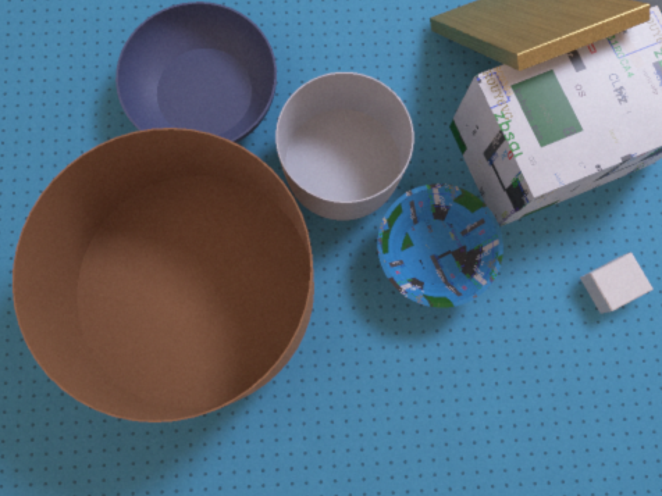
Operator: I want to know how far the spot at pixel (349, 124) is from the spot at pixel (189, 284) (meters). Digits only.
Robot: 0.18
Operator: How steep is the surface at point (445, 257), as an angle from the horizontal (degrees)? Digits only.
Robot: 0
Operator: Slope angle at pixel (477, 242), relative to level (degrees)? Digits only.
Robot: 57
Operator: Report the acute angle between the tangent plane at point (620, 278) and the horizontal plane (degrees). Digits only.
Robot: 0
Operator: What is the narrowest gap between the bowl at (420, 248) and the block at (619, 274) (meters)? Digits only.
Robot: 0.07
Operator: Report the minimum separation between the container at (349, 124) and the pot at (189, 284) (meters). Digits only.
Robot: 0.01
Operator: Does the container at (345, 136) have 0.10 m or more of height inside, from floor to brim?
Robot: no
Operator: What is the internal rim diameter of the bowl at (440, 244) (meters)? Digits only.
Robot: 0.09
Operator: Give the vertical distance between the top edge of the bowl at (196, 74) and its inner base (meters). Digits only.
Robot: 0.03
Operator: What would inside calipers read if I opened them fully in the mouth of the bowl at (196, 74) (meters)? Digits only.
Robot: 0.12
